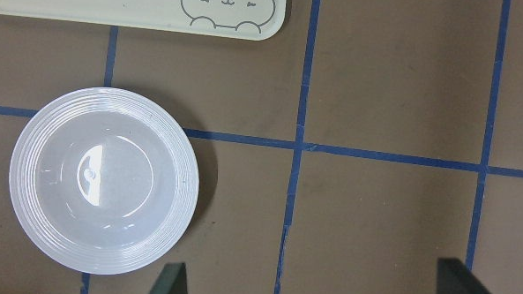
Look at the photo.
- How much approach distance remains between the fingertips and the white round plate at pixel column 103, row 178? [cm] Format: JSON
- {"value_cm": 34.0}
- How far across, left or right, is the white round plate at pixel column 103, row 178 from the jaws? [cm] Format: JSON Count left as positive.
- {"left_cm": 22.9}
